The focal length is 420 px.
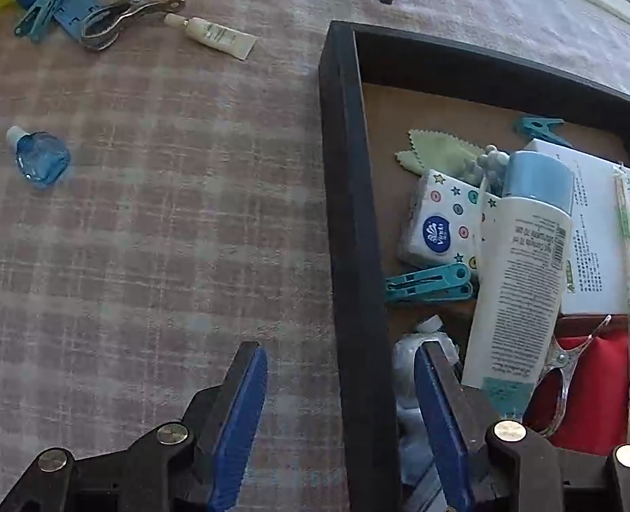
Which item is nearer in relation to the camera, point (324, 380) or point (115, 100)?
point (324, 380)

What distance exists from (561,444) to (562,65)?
0.350 meters

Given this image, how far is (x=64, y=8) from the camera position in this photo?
239mm

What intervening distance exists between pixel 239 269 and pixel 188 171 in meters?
0.065

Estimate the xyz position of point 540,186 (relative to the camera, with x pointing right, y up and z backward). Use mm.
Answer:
(113, 35, -187)

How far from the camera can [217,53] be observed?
256 millimetres

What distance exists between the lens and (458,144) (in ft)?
0.844

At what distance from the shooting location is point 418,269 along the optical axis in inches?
9.14

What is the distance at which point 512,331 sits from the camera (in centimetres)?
17.8

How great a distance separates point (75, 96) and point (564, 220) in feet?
0.985

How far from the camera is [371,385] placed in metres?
0.166

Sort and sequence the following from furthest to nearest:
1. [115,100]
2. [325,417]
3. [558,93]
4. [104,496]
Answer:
1. [558,93]
2. [115,100]
3. [325,417]
4. [104,496]

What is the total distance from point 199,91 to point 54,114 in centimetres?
9.9

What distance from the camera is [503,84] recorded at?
0.266 metres

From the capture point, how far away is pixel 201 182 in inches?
8.97

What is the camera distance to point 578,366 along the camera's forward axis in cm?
19.1

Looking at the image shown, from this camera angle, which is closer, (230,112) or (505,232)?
(505,232)

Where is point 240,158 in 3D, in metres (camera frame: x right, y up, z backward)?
(-0.044, 0.056, -0.236)

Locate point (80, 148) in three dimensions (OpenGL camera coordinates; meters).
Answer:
(-0.143, 0.064, -0.219)

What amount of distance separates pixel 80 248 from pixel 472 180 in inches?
8.85

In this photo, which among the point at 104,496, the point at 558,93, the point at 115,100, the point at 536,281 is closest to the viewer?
the point at 104,496

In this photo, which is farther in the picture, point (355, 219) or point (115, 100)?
point (115, 100)

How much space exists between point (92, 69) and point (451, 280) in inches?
10.28
